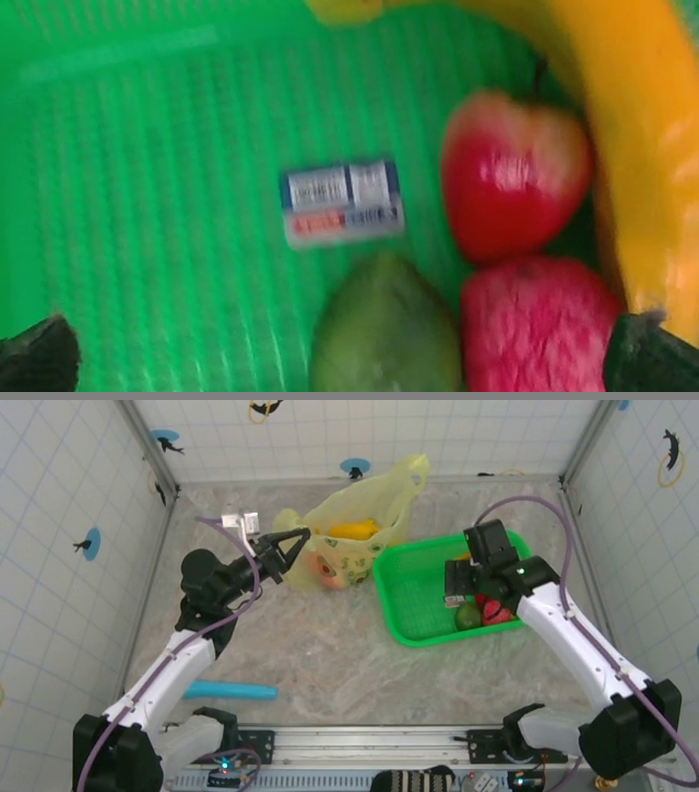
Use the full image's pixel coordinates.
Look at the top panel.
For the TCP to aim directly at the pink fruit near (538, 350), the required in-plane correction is 6.9 centimetres to the right and 8.0 centimetres down.
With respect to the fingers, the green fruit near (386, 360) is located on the right.
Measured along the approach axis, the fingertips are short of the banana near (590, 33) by 10.9 centimetres.
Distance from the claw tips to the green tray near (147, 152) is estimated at 20.4 centimetres.
